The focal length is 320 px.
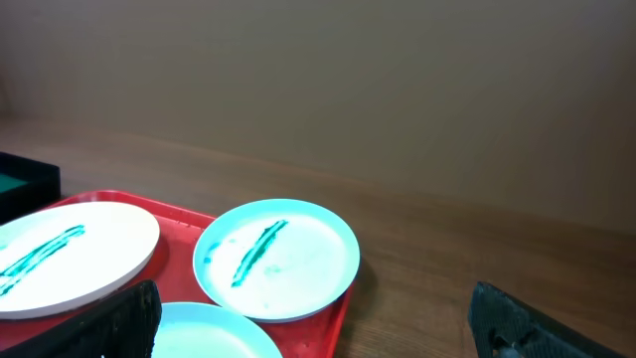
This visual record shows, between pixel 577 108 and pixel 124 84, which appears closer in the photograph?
pixel 577 108

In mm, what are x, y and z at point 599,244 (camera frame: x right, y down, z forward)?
(446, 104, 500)

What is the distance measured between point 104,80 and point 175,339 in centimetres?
66.3

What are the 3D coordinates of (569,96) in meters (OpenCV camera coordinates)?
(0.388, -0.123, 0.487)

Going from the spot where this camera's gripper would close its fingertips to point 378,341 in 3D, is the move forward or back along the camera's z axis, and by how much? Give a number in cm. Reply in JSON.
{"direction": "forward", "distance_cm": 20.8}

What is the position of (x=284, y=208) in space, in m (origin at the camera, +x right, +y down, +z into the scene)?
(-0.041, 0.041, 0.438)

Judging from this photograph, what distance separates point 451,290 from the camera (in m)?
0.375

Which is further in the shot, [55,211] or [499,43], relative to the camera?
[499,43]

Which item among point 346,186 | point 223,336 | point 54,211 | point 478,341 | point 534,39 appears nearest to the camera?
point 478,341

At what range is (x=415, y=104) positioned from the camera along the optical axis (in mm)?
553

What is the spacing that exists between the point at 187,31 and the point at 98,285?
498mm

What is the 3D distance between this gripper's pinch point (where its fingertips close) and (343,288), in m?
0.241

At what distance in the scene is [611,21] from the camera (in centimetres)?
43.9

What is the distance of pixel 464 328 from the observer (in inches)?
12.84

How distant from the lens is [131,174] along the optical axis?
564 mm

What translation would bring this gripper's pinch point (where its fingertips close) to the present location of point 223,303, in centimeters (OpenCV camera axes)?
(-8.9, 8.7, 21.7)

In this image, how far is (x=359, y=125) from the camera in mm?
595

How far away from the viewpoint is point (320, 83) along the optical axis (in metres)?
0.584

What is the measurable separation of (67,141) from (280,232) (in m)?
0.567

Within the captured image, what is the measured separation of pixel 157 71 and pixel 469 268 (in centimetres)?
67.7

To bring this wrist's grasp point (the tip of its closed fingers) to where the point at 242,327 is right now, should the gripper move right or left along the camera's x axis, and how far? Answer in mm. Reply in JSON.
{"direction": "left", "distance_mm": 63}

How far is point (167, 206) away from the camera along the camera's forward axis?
1.480ft

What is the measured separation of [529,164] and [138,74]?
2.553 ft

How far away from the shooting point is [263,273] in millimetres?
351

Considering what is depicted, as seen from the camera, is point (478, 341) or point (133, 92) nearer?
point (478, 341)

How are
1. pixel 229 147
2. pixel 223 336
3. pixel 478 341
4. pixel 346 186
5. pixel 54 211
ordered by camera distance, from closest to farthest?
pixel 478 341 < pixel 223 336 < pixel 54 211 < pixel 346 186 < pixel 229 147

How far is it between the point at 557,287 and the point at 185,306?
0.434 meters
